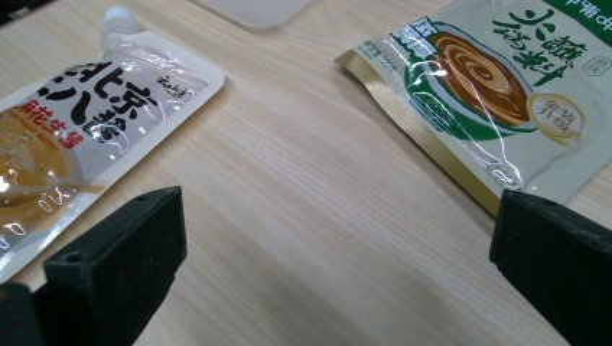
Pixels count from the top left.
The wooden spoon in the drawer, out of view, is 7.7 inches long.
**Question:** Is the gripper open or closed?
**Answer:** It's open.

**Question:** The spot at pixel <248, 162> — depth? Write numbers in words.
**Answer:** Fifteen centimetres

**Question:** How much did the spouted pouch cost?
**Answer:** I can't tell its price from the photo.

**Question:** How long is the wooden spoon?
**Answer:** 7.7 inches

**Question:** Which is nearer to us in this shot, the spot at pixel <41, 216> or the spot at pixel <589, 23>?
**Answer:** The spot at pixel <41, 216>

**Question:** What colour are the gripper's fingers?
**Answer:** The gripper's fingers are black.

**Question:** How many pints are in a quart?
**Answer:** Two pints

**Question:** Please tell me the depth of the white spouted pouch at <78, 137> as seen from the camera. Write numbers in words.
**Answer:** Fourteen centimetres

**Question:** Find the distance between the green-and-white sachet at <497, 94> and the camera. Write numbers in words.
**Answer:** Fifteen centimetres

